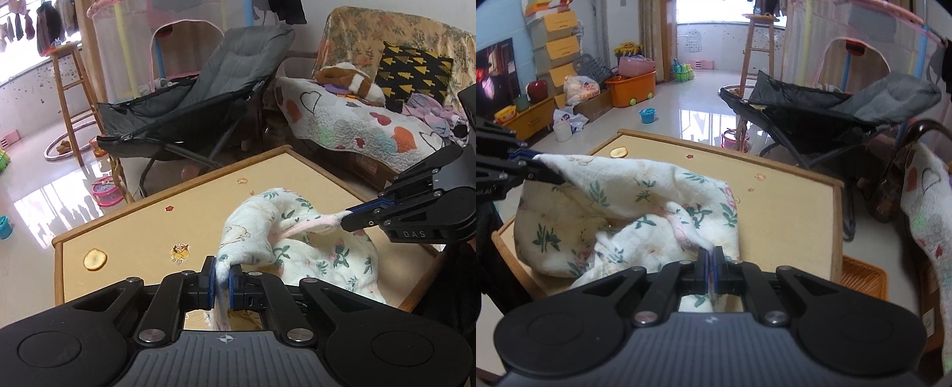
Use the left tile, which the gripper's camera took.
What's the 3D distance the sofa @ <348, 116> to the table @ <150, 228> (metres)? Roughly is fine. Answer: 0.87
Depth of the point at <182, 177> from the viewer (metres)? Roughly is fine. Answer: 1.28
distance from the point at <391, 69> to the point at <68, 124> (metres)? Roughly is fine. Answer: 2.08
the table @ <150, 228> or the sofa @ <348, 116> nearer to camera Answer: table
